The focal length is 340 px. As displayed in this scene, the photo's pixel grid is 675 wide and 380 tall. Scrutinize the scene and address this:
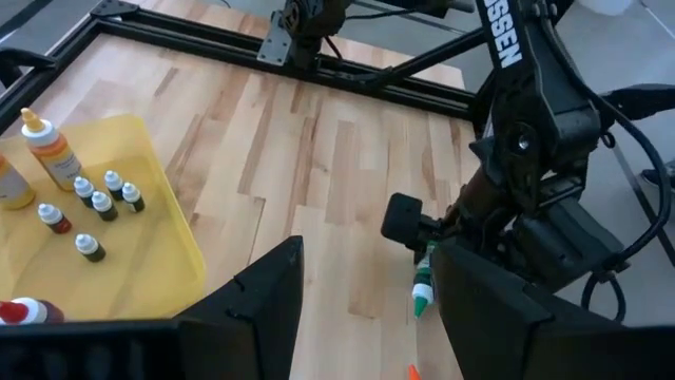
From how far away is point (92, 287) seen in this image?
0.375 meters

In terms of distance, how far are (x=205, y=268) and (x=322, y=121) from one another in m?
0.317

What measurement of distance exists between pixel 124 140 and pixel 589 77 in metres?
3.239

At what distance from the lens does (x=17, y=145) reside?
0.385 metres

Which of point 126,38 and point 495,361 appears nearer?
point 495,361

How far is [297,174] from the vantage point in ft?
1.725

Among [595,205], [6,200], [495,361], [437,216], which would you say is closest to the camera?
[495,361]

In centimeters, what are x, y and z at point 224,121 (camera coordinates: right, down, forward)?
(-18.8, -11.6, 55.2)

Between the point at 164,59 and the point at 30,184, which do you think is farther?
the point at 164,59

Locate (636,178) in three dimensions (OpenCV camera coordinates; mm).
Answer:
(1873, -91, 2136)

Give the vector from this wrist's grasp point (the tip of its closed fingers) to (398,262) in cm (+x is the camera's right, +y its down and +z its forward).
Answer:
(7.0, 7.7, 36.8)

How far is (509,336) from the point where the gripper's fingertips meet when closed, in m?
0.050

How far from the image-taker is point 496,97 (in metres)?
0.291

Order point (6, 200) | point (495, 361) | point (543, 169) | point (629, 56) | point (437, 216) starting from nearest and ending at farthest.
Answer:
point (495, 361) → point (543, 169) → point (6, 200) → point (437, 216) → point (629, 56)

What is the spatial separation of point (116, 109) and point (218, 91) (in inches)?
6.20

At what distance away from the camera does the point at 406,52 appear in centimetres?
211.7

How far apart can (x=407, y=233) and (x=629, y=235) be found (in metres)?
2.065

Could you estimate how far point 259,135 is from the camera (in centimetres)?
55.3

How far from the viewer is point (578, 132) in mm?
257

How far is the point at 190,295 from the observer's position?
1.275ft

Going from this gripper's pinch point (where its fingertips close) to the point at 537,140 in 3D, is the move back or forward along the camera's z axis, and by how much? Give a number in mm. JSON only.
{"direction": "forward", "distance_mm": 153}

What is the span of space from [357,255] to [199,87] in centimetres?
39.4

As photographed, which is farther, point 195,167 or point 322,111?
point 322,111

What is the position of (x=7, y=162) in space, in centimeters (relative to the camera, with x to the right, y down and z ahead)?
(-36.8, -3.5, 37.5)

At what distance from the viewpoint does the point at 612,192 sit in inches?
79.11

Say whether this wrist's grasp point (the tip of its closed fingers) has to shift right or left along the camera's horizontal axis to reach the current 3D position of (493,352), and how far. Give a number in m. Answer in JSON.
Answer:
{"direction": "right", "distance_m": 0.022}

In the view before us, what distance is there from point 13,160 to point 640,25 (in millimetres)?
4902
